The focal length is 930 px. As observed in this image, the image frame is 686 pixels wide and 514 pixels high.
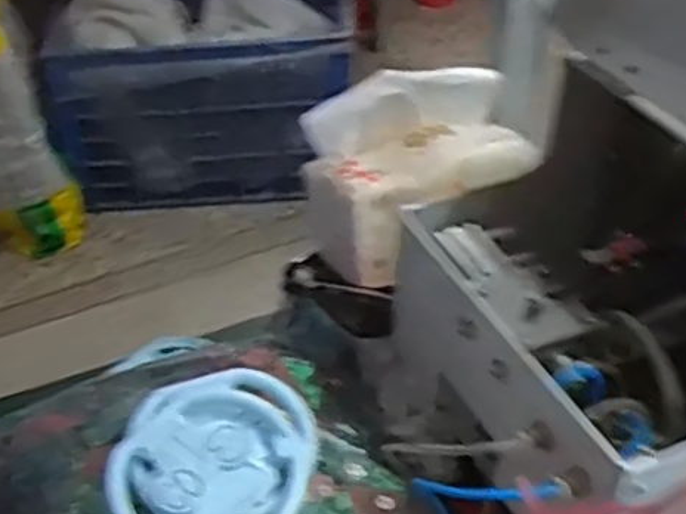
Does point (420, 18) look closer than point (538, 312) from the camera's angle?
No

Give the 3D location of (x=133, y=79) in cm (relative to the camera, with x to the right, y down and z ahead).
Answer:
(-40.1, -34.1, 177.9)

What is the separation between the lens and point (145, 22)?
1.855m

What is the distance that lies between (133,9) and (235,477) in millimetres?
1496

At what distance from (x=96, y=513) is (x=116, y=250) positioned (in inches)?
59.49

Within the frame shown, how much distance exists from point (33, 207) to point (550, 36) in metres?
1.382

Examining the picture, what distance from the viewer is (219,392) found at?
521 millimetres

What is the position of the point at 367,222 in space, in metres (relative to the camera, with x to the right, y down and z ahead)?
(0.016, -0.023, 0.627)

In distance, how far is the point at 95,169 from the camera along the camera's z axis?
195.2 cm

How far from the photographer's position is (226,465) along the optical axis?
0.493m

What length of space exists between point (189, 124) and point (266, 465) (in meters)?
1.462

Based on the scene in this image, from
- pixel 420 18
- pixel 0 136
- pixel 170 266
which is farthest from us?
pixel 420 18

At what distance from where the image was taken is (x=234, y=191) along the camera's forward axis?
6.630 ft

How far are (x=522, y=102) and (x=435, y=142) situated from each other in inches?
5.47

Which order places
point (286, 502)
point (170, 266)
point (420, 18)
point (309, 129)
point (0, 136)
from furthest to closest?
point (420, 18) → point (170, 266) → point (0, 136) → point (309, 129) → point (286, 502)

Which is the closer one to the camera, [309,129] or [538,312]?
[538,312]

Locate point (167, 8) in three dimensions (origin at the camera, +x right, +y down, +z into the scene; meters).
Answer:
(-0.355, -0.504, 1.888)

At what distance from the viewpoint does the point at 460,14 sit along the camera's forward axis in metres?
2.636

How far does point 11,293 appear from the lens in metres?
1.871

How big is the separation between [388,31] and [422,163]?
6.732ft

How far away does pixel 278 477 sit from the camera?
0.497 m

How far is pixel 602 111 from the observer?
54.7 centimetres

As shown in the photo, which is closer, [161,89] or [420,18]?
[161,89]
